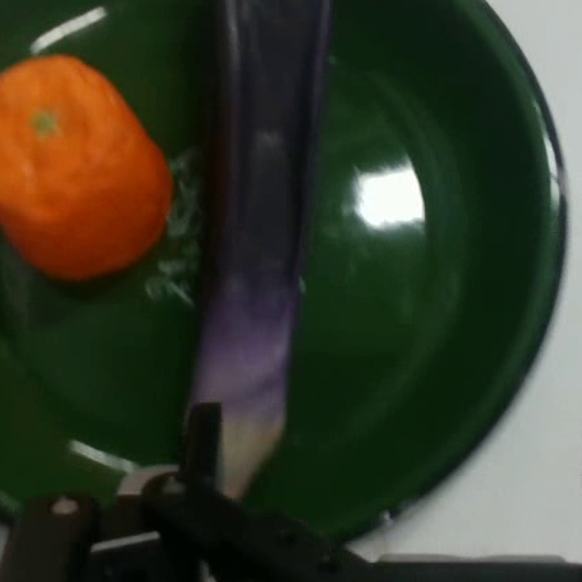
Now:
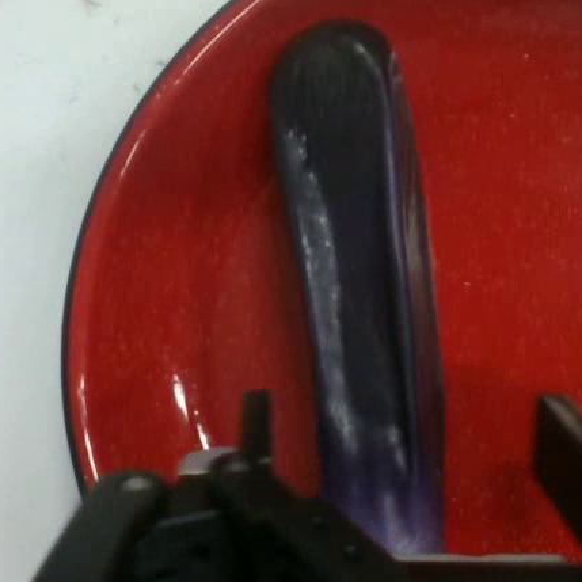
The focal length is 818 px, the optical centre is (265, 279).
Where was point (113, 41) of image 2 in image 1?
out of view
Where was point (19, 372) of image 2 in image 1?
out of view
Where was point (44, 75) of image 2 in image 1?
out of view
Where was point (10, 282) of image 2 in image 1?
out of view
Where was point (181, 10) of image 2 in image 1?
out of view
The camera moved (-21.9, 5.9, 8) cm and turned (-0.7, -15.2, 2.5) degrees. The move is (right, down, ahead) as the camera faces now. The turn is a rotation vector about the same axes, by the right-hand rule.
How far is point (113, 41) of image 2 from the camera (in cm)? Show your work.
Same point in image 1: out of view, so can't triangulate
Estimated depth ≈ 28.8 cm
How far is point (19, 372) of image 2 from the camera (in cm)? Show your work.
Same point in image 1: out of view, so can't triangulate
Estimated depth ≈ 27.5 cm
